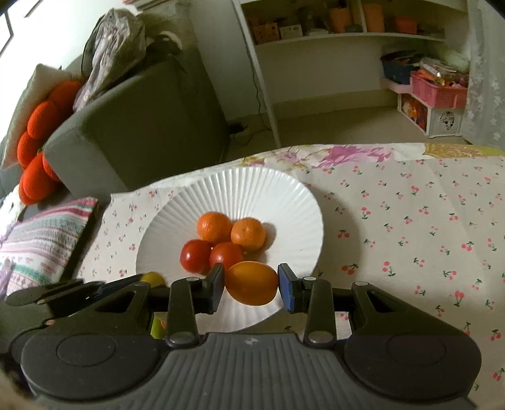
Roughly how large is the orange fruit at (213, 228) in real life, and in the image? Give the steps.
Physical size ≈ 3.5 cm
Opposite edges: (211, 243), (216, 212)
Size in the image = √((216 − 211)² + (243 − 212)²) = 31 px
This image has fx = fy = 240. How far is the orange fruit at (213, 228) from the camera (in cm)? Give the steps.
Depth = focal length × physical size / size in the image = 240 × 3.5 / 31 = 27.1 cm
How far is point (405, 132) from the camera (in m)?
0.88
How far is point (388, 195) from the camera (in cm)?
26.9
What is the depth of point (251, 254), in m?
0.25
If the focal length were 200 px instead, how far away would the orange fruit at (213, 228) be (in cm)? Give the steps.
Depth = focal length × physical size / size in the image = 200 × 3.5 / 31 = 22.6 cm
